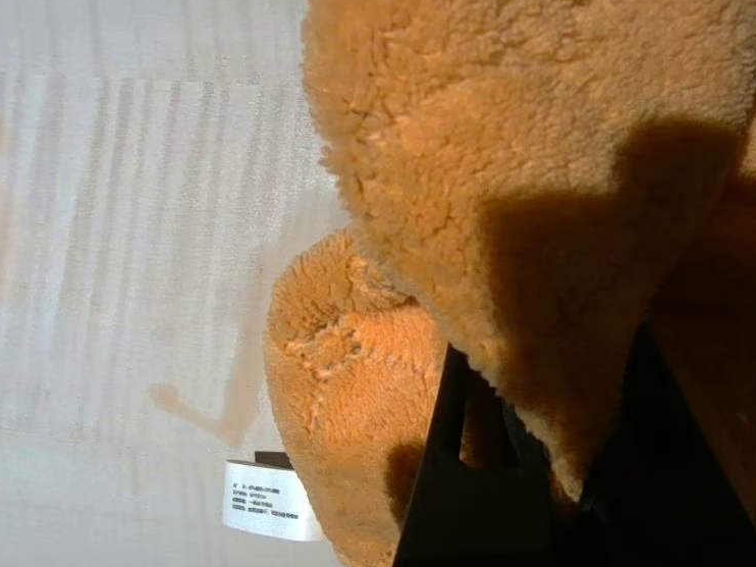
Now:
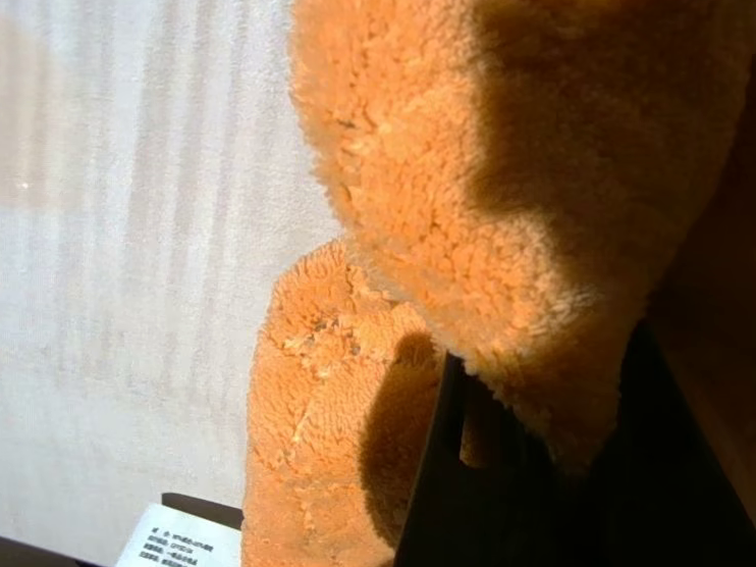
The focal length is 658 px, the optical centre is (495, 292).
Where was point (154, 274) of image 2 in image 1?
[74, 343]
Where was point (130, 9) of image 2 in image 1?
[68, 166]
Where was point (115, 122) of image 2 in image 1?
[53, 239]
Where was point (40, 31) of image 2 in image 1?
[7, 184]
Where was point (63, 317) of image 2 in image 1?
[5, 385]
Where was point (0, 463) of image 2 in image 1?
out of view
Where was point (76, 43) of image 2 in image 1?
[31, 190]
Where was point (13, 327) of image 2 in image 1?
out of view
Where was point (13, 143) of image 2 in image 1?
out of view
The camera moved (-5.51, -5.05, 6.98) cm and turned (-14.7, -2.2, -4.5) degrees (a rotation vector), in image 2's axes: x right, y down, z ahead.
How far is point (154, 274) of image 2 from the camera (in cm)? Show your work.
Match in image 1: (74, 343)
Lens distortion: small
Without the rotation = (74, 343) rotated by (14.7, 2.2, 4.5) degrees = (105, 141)
Shift in y = 141 - 274 = -133 px
Pixels from centre = 141 - 292 = -151 px
Depth = (focal length * move down - pixels from centre * move ahead) / shift = (658 * (-5.05) - (-151) * 6.98) / (-133) = (-3322.9 - (-1053.98)) / (-133) = -2268.92 / (-133) = 17.1 cm
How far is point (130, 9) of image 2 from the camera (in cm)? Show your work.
Match in image 1: (68, 166)
Lens distortion: small
Without the rotation = (68, 166) rotated by (14.7, 2.2, 4.5) degrees = (84, -53)
Shift in y = -53 - 9 = -62 px
Pixels from centre = -53 - 292 = -345 px
Depth = (focal length * move down - pixels from centre * move ahead) / shift = (658 * (-5.05) - (-345) * 6.98) / (-62) = (-3322.9 - (-2408.1)) / (-62) = -914.8 / (-62) = 14.8 cm
